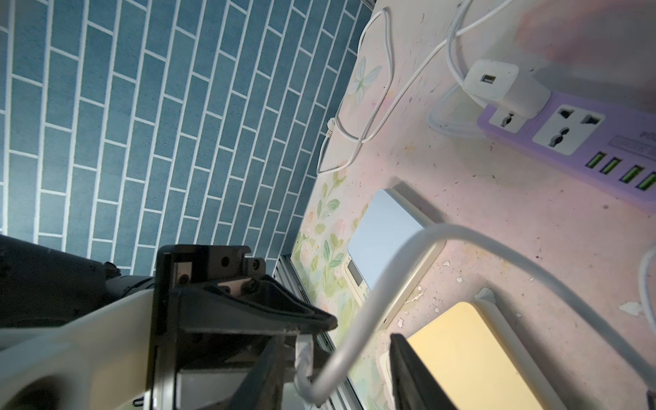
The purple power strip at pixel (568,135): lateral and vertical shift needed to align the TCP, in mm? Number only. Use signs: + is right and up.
(202, 55)

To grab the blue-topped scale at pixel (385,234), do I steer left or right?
right

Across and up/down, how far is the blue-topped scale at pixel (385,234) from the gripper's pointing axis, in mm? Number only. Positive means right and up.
(80, -94)

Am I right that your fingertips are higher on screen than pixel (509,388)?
yes

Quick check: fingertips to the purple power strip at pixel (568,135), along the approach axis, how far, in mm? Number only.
143

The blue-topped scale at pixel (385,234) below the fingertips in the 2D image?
no

